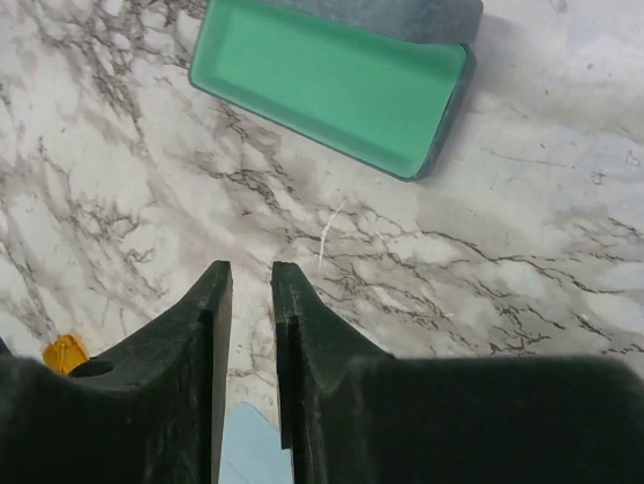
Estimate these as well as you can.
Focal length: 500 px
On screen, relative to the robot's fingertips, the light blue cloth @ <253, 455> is lower.
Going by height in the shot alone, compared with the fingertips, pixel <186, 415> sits lower.
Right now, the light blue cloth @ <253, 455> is 8.7 in from the gripper tips.
